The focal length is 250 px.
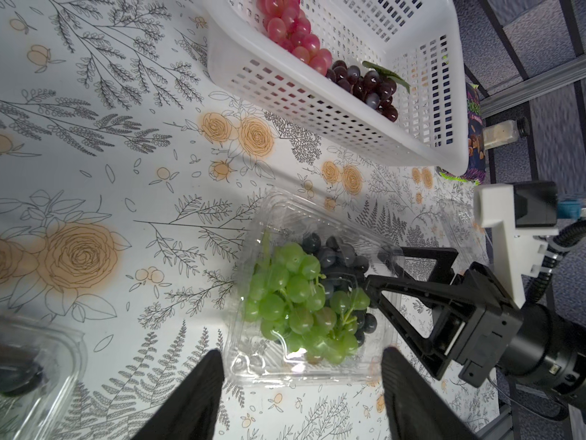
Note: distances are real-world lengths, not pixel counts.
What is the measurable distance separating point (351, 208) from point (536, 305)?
198mm

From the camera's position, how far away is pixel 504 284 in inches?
7.40

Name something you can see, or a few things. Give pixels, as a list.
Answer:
- clear container [286, 376]

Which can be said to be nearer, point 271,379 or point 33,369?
point 33,369

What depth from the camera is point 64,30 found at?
0.591 ft

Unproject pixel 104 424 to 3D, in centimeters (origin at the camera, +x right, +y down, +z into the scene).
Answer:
(-12.5, 12.7, 16.8)

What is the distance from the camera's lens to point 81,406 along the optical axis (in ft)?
0.534

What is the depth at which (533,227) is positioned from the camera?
0.174m

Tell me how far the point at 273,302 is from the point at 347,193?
0.611ft

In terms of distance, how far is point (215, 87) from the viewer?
24.1cm

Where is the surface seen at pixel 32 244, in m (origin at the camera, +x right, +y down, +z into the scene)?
(-0.163, 0.014, 0.159)

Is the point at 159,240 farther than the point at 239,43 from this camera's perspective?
Yes

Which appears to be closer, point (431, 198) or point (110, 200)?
point (110, 200)

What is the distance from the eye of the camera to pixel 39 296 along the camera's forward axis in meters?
0.158

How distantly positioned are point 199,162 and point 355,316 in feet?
0.621

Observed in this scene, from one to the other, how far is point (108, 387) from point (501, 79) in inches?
36.09

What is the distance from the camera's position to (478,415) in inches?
18.60

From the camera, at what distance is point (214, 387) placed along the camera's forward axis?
0.289 ft
